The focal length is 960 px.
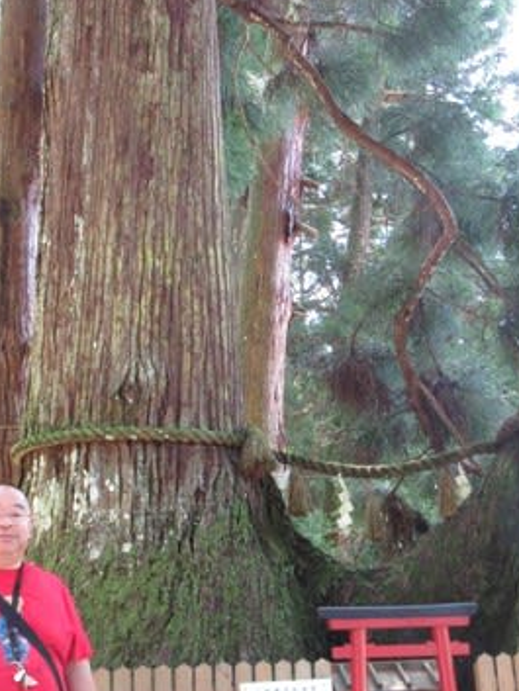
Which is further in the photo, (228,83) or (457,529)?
(228,83)

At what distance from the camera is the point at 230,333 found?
343 centimetres

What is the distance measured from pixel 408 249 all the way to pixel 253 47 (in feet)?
5.48

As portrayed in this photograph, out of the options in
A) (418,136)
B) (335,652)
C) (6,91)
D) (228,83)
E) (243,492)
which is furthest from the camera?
(418,136)

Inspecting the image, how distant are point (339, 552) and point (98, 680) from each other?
5.64m

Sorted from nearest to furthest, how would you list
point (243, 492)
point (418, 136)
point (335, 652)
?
point (335, 652)
point (243, 492)
point (418, 136)

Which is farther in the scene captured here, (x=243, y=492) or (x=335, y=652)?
(x=243, y=492)

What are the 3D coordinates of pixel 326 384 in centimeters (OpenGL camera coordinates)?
(50, -30, -723)

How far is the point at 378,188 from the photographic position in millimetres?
11567

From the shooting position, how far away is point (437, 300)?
267 inches

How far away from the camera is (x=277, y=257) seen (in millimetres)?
7632

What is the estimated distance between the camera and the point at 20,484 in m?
3.28

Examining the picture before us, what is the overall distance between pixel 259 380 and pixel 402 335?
1.95 meters

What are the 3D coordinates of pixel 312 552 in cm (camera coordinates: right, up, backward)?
(19, -74, -339)

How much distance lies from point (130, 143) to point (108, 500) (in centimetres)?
133

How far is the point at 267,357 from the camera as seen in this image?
23.9ft

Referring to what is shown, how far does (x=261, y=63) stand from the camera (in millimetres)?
6217

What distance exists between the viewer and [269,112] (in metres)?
6.15

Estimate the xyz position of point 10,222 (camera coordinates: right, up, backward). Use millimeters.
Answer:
(-1273, 630, -4911)

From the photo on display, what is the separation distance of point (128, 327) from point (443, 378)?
3.38 meters

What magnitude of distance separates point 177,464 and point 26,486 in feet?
1.77

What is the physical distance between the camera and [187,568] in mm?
2927

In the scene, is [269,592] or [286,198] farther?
[286,198]
